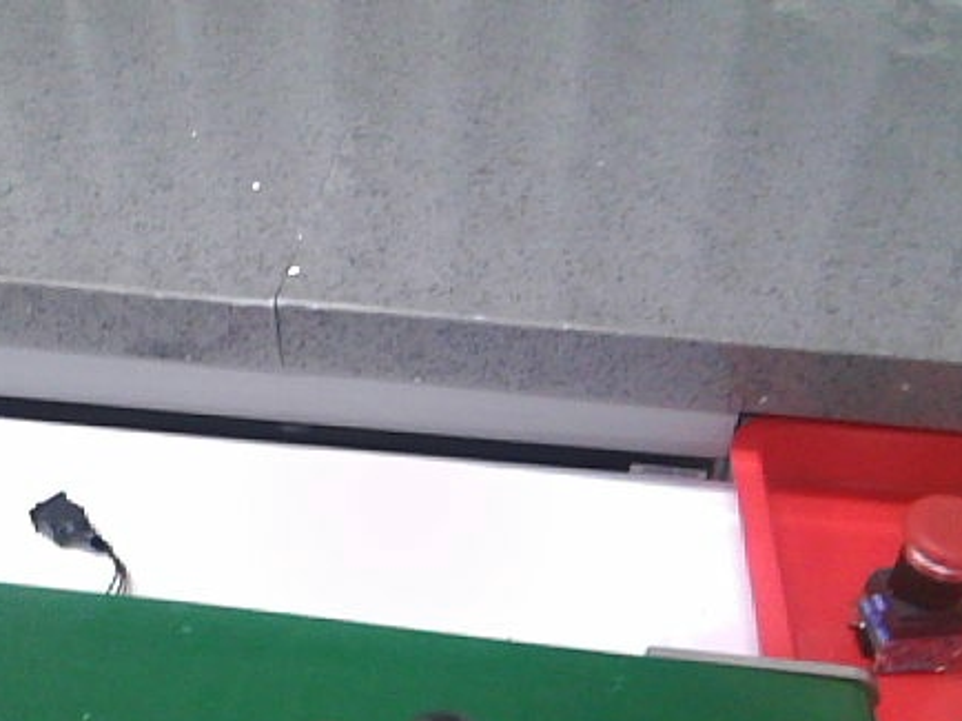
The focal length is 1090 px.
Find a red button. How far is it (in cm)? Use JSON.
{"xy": [952, 533], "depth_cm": 42.4}
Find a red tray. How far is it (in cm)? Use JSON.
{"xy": [825, 489], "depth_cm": 54.0}
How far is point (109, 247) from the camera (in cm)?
54.1
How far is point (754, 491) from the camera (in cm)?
50.8
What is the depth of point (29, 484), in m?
0.556
